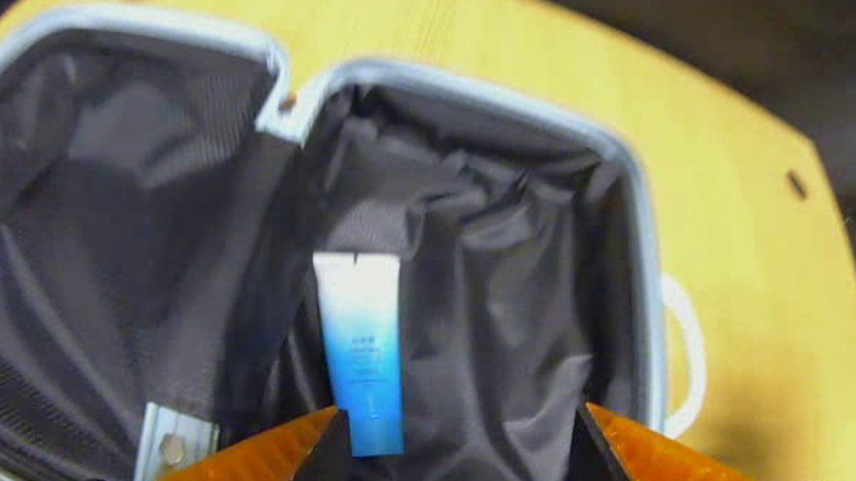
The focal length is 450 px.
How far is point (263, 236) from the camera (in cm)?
18.5
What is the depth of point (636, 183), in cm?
28.0
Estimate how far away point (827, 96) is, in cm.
52.0
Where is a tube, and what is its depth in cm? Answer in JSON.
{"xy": [361, 348], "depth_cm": 21.6}
